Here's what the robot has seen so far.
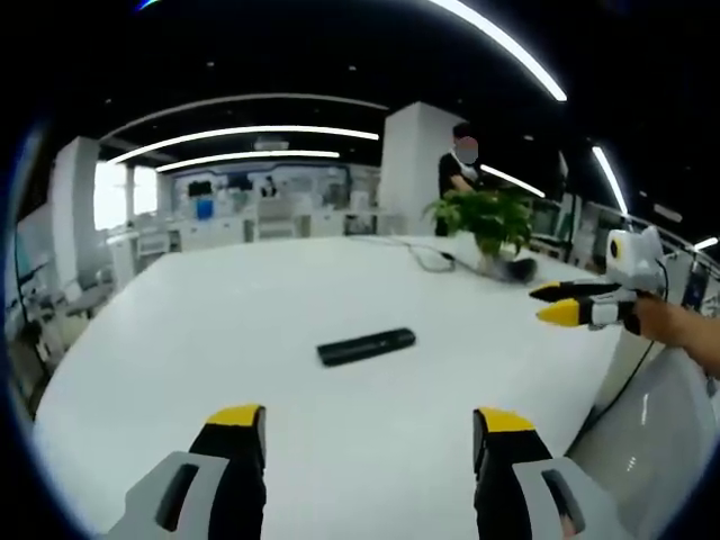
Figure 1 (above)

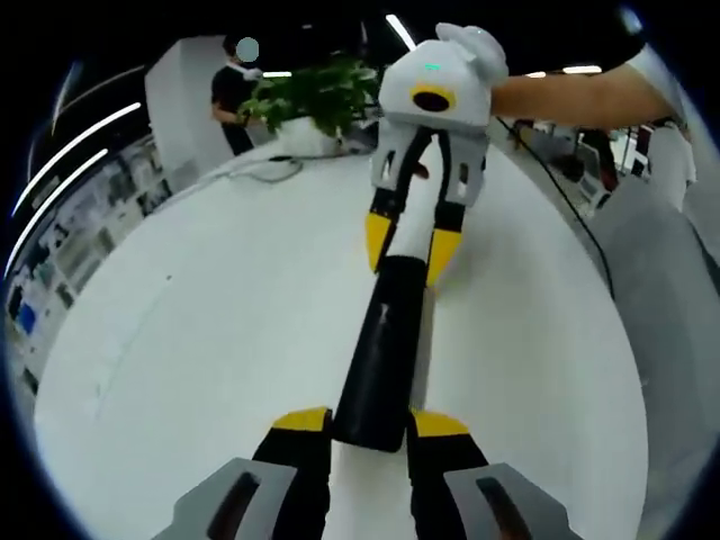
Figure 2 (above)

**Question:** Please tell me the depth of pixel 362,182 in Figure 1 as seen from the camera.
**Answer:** roughly 399.1 centimeters

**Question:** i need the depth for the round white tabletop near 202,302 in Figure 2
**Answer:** roughly 22.6 centimeters

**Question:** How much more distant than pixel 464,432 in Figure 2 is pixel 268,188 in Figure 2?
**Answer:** roughly 37.8 centimeters

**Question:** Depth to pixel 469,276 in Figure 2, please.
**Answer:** roughly 23.0 centimeters

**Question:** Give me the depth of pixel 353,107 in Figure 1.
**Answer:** roughly 333.9 centimeters

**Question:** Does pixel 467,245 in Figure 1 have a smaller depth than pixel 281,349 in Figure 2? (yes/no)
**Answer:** no

